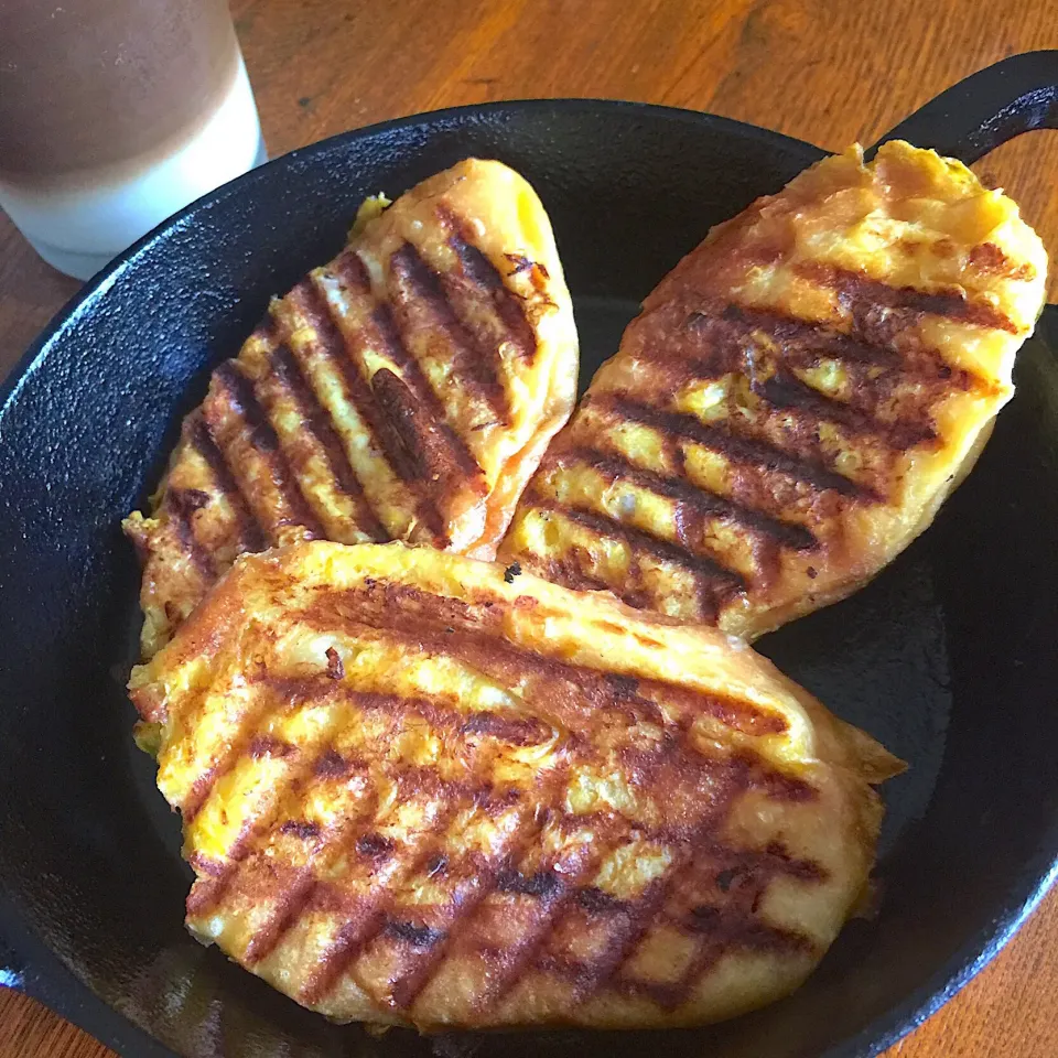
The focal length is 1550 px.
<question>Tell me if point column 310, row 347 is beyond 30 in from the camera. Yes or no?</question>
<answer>No.</answer>
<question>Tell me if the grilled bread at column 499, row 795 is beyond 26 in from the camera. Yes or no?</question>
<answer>No.</answer>
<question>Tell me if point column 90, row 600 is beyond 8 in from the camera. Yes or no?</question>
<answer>Yes.</answer>
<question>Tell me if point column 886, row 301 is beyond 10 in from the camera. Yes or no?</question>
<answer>Yes.</answer>
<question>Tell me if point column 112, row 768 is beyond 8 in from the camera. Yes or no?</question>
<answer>Yes.</answer>
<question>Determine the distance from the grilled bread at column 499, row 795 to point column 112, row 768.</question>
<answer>5 in.</answer>
